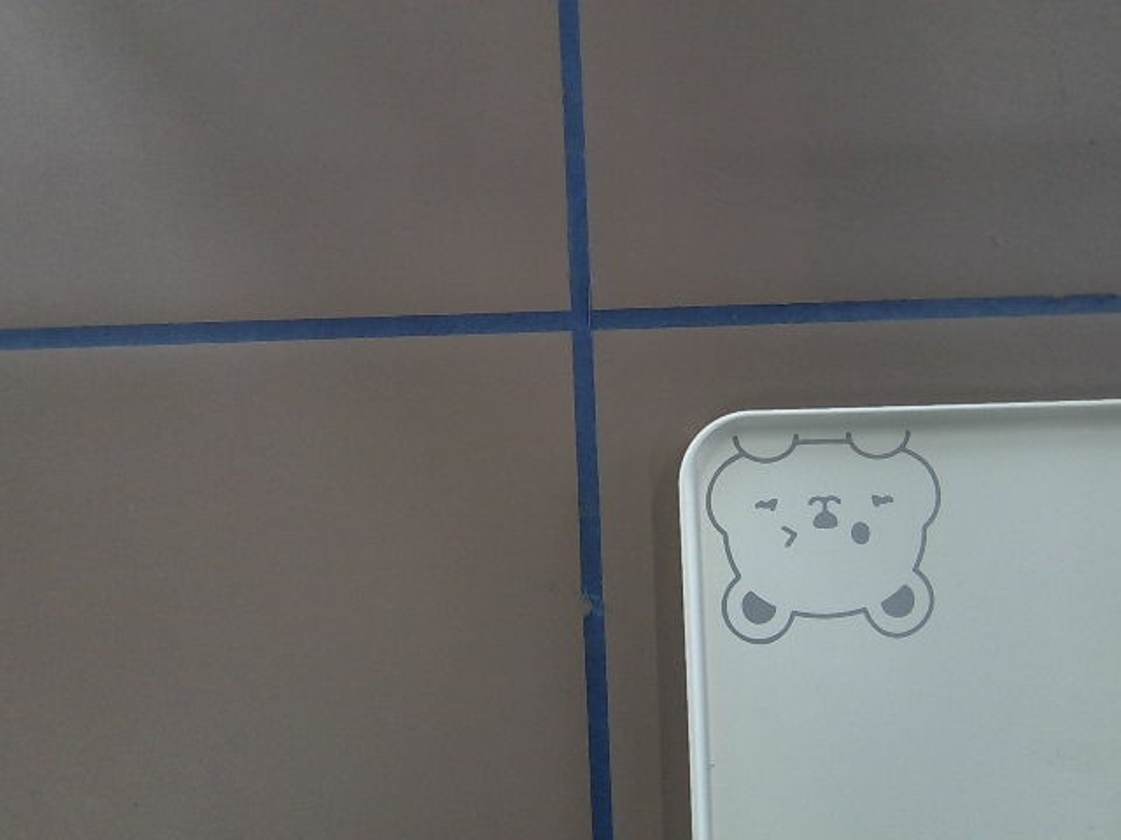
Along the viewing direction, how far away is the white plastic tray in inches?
15.4
